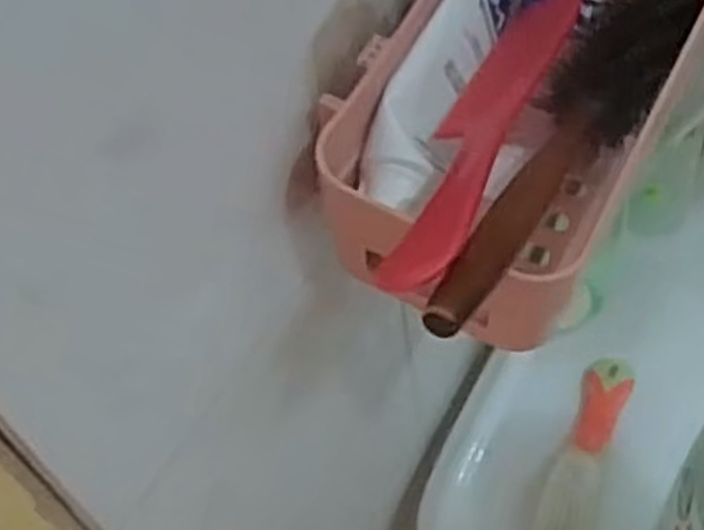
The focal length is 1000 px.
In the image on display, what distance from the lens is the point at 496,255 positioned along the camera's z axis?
0.336 meters

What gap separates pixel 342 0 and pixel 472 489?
1.165ft

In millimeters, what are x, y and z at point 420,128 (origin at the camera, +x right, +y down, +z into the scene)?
(29, -56, 417)

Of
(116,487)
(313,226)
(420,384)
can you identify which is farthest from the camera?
(420,384)

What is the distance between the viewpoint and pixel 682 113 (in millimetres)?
677

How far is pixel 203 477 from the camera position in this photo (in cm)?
44.0

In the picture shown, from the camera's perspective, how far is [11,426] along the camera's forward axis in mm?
324

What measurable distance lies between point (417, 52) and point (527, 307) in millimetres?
116

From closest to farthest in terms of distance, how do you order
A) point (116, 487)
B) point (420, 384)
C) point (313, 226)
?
point (116, 487), point (313, 226), point (420, 384)

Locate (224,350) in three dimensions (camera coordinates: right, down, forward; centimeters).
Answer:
(-5.0, 3.4, 41.1)

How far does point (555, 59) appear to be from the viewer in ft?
1.335

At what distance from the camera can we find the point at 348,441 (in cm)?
58.3

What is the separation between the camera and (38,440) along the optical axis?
337mm

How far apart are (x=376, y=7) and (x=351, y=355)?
19.9 centimetres

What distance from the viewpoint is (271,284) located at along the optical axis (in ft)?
1.401

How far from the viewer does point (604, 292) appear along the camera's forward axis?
2.350 feet

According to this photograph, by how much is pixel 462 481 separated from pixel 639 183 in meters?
0.244

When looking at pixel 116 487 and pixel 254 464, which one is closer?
pixel 116 487

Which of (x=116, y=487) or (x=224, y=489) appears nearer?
(x=116, y=487)

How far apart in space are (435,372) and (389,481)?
3.06 inches

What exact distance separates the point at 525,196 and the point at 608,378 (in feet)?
1.127

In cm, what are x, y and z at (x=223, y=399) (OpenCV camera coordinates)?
(-5.2, 5.6, 42.7)
